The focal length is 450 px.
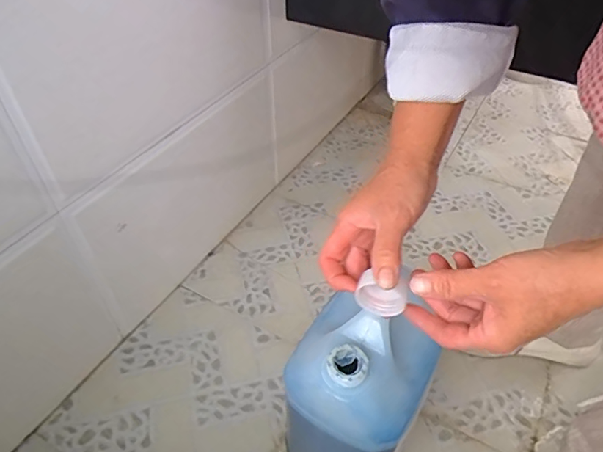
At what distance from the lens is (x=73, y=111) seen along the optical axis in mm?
511

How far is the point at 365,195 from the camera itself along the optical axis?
14.85 inches

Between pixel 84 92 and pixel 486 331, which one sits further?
pixel 84 92

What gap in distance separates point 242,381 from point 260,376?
2.8 centimetres

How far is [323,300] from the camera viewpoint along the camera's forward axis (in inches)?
31.04

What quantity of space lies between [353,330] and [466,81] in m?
0.25

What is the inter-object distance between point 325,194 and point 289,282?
10.36 inches

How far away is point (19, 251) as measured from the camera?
1.629 ft

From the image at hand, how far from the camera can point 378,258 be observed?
1.135 ft

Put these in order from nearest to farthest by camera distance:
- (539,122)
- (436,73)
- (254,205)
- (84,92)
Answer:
(436,73), (84,92), (254,205), (539,122)

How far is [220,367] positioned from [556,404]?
50.1 centimetres

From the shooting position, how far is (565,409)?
0.67m

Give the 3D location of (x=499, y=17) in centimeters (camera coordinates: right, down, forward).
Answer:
(15.4, -16.2, 34.8)

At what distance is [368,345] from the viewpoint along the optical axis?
431mm

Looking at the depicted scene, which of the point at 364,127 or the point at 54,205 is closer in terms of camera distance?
the point at 54,205

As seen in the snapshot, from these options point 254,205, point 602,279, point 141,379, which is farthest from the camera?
point 254,205

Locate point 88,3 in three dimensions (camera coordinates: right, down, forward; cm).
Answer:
(-22.5, -23.5, 47.5)

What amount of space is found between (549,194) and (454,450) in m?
0.66

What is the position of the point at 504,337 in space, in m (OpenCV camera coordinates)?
(0.137, 0.075, 0.305)

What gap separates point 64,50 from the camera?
0.47 metres

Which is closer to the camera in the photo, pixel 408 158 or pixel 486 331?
pixel 486 331

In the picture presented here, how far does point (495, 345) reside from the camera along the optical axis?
31.1cm

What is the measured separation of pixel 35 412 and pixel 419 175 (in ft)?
1.96
